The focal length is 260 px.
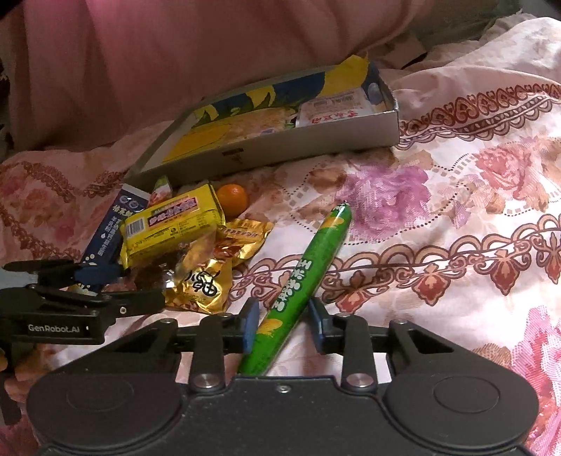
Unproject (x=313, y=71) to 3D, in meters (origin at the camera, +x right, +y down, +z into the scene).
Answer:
(0.053, -0.298, 0.387)

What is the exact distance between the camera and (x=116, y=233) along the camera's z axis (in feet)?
0.852

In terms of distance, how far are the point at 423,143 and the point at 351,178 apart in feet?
0.308

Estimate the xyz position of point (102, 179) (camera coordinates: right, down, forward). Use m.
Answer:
(-0.336, -0.116, 0.393)

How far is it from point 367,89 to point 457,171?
0.602ft

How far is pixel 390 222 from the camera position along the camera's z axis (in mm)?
175

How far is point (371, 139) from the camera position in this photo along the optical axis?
22.1 cm

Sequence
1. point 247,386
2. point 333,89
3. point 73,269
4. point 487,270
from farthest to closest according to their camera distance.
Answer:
point 333,89 > point 73,269 > point 487,270 > point 247,386

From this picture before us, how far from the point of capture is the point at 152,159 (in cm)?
36.6

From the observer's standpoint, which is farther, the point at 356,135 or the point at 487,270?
the point at 356,135

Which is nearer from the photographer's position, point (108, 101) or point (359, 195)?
point (359, 195)

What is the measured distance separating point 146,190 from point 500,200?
15.27 inches

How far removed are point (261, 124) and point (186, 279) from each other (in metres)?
0.252

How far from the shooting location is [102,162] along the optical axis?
0.516 meters

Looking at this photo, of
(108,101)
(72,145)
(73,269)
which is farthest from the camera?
(72,145)

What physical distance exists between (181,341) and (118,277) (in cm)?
17.4

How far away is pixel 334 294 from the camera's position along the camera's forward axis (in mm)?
162

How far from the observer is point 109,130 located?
2.312 feet

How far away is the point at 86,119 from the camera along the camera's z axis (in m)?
0.676

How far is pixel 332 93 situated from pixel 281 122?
106 millimetres

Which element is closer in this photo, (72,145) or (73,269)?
(73,269)

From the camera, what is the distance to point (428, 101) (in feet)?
0.756

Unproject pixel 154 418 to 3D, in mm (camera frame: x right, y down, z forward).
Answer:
(-26, 36, 40)
